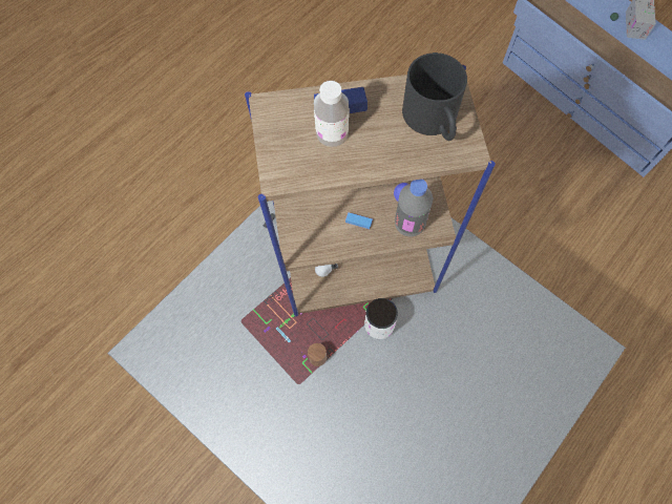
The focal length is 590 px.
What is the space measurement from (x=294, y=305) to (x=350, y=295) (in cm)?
15.9

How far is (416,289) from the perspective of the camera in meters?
1.47

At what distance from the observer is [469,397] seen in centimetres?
138.9

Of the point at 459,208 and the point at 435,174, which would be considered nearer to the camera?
the point at 435,174

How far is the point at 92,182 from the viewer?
8.057ft

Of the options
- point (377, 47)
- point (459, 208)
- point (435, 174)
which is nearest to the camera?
point (435, 174)

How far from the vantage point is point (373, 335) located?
4.668 ft

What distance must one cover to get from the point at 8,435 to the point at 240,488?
0.82 meters

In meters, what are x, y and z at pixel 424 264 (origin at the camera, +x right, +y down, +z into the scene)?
(0.228, 0.031, 1.498)

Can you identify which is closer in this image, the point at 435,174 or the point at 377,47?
the point at 435,174

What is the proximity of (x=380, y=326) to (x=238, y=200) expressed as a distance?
4.066ft

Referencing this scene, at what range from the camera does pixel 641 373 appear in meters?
2.12

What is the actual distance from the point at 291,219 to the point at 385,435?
55.4 centimetres

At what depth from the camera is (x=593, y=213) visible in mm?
2365

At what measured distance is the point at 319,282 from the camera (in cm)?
148.5

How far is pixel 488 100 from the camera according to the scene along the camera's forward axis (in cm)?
258.0

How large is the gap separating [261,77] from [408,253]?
1467 mm

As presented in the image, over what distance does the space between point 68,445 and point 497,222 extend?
1.77 m

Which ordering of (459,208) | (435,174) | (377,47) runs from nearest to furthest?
(435,174), (459,208), (377,47)

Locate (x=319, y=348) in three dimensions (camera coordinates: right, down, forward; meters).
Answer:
(-0.037, 0.224, 1.377)

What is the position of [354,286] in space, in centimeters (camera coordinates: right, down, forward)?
(4.7, 8.6, 148.0)

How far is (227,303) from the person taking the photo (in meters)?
1.49
